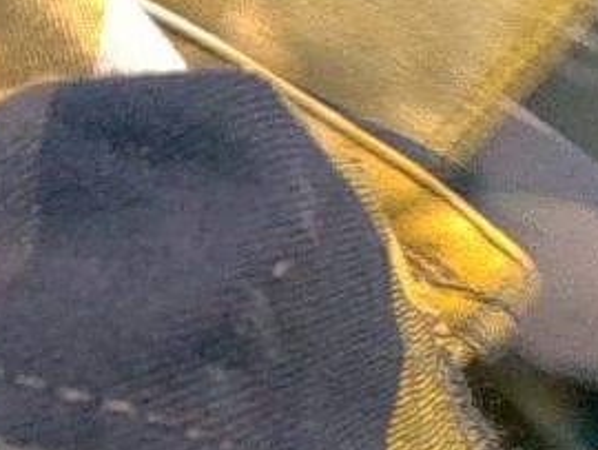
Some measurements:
The camera is separated from the spot at pixel (286, 420) by 7cm.
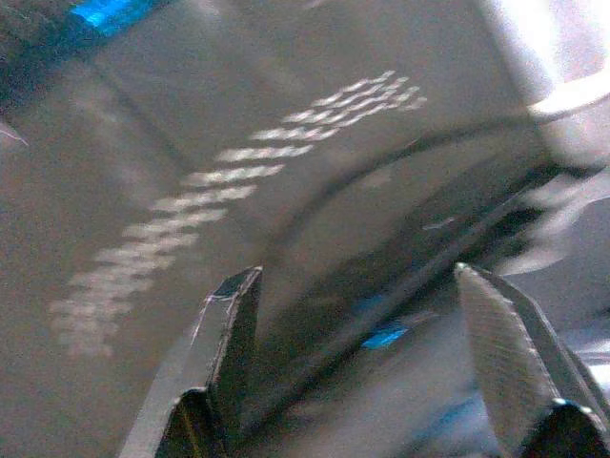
The camera is separated from the spot at pixel (315, 362) by 27cm.
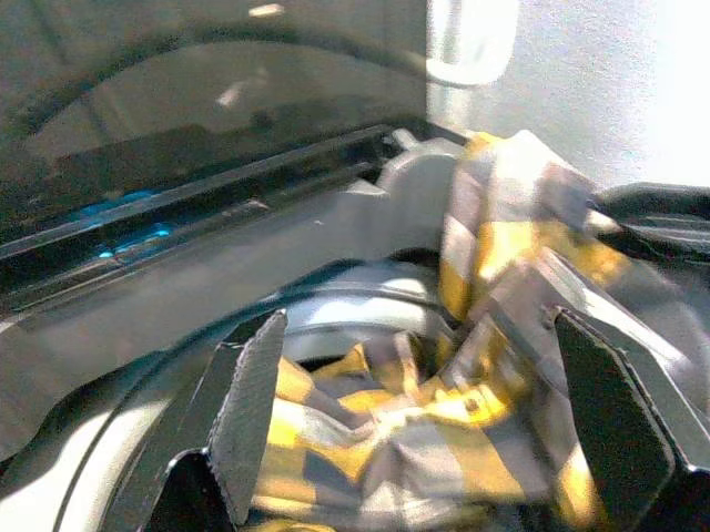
The camera is separated from the spot at pixel (652, 308) by 27cm.
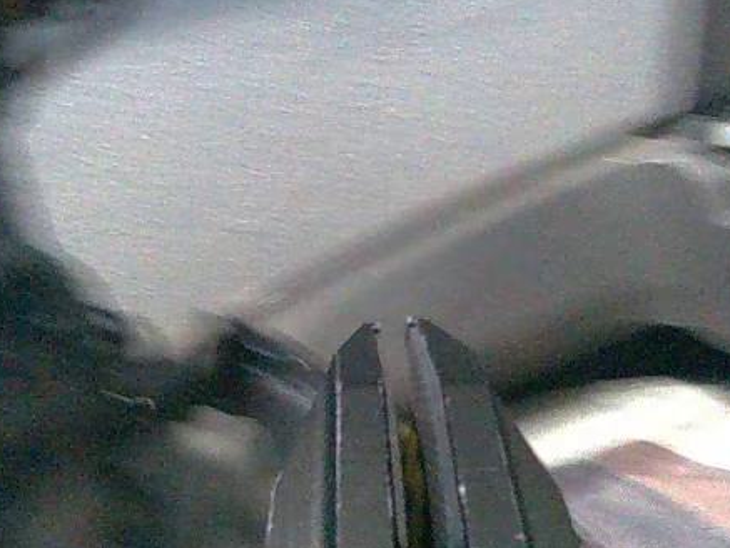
The camera is separated from the spot at pixel (714, 159) by 29cm.
